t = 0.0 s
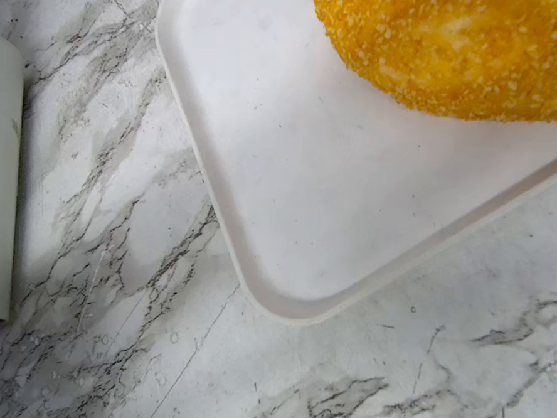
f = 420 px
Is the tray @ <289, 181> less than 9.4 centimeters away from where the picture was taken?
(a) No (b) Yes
a
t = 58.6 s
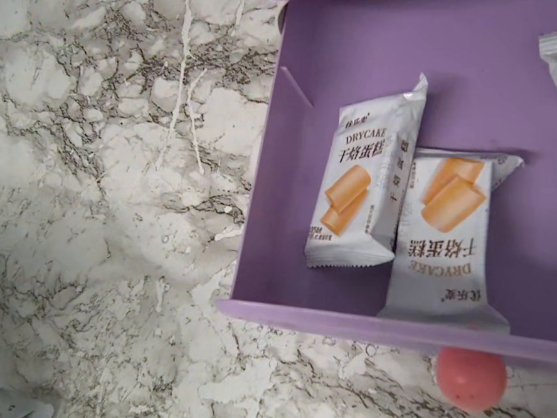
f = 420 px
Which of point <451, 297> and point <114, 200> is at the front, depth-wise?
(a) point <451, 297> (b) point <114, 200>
a
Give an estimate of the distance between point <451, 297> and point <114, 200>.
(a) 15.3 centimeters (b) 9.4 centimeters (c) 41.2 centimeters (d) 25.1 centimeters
d
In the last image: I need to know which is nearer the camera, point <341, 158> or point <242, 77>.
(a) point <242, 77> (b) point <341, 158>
b
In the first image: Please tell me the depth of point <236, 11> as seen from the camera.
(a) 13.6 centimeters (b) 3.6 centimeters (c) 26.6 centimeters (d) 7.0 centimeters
c
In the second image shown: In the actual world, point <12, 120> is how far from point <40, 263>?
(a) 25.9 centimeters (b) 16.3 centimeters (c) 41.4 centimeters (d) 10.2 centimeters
b
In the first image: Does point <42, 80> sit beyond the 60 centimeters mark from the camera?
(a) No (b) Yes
a
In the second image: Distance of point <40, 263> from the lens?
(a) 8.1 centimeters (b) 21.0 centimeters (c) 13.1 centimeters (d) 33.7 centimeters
d
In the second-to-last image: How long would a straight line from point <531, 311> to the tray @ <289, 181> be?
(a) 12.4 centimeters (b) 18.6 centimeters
a
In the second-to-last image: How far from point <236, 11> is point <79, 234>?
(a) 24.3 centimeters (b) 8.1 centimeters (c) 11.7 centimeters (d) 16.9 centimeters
d
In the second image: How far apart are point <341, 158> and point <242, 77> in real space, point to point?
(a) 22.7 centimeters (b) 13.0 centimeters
b
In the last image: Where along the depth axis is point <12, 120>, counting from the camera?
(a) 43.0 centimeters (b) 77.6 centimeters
a
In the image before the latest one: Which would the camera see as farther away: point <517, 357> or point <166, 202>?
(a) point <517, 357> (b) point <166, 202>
b
